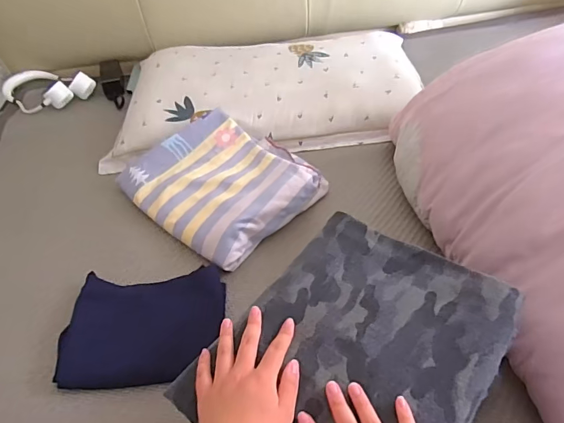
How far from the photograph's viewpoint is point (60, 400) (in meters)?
0.57

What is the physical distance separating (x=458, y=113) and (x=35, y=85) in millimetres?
1211

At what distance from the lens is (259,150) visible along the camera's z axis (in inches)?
32.18

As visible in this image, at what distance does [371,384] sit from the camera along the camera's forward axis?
0.40 metres

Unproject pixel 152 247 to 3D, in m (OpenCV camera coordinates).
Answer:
(-0.234, 0.066, 0.748)

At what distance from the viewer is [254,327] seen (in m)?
0.45

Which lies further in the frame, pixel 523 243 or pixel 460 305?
pixel 523 243

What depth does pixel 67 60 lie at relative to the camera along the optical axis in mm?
1595

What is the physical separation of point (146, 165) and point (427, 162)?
536mm

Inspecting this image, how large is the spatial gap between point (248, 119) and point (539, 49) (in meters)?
0.55

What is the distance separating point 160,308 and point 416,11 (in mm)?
1148

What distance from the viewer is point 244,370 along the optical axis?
40.7cm

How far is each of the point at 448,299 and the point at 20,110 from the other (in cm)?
116.2

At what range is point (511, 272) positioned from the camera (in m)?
0.50

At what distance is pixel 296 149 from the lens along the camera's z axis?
0.90 metres

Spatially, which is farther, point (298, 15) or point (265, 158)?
point (298, 15)

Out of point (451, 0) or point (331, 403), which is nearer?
point (331, 403)

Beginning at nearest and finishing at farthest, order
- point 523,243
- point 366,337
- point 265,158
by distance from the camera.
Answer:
point 366,337 → point 523,243 → point 265,158

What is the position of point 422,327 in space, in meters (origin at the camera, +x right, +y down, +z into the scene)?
(0.145, 0.120, 0.428)

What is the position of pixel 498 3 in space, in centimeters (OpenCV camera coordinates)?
(66.5, -64.0, 127.2)

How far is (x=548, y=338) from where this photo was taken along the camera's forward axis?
17.45 inches

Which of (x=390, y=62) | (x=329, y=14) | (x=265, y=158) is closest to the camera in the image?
(x=265, y=158)

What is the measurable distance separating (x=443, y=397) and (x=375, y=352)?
0.07 metres
